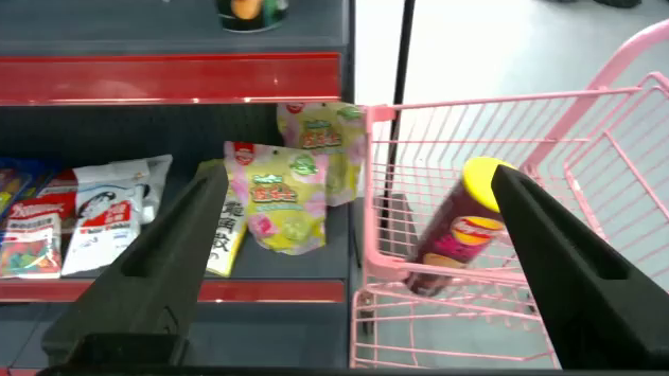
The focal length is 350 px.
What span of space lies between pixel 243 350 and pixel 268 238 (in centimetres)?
43.3

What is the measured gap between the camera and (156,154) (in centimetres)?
77.3

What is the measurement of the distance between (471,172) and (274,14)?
0.237 metres

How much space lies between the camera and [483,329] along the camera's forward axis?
1.051 meters

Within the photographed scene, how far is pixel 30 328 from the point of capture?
0.953m

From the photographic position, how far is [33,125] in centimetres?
72.4

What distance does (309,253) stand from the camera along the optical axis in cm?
63.8

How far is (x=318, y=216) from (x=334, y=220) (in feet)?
0.339

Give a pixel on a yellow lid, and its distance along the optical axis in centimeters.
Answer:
[482,181], 34.2 centimeters

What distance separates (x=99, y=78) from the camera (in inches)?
11.69

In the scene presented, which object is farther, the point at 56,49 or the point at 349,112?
the point at 349,112

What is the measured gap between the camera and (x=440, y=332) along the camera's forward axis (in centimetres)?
104.7

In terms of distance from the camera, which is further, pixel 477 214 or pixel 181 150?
pixel 181 150

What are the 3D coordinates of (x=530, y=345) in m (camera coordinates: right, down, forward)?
(0.576, 0.464, 1.029)

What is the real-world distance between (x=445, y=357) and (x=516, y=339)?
22.7cm

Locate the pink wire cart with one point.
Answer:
(472, 103)

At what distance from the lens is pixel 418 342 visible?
3.380 ft

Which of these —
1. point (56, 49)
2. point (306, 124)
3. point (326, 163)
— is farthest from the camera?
point (306, 124)

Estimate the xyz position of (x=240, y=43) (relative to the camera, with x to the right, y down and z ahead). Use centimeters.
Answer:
(-8.1, -12.3, 29.8)
